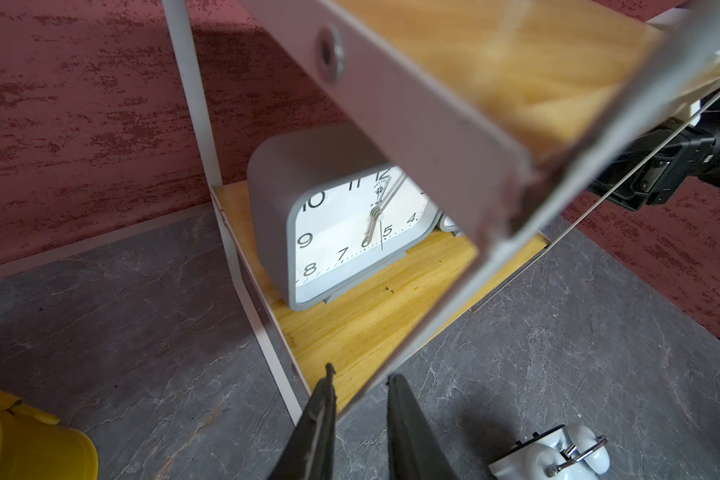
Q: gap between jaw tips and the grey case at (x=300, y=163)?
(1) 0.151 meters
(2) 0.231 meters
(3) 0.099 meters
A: 3
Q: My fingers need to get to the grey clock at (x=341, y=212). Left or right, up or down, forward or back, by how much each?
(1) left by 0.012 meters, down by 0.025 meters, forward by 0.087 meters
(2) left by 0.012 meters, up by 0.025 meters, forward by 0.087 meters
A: 2
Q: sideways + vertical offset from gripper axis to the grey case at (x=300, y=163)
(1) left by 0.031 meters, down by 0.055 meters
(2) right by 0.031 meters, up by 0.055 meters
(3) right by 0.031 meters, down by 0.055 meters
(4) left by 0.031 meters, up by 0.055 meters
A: 4
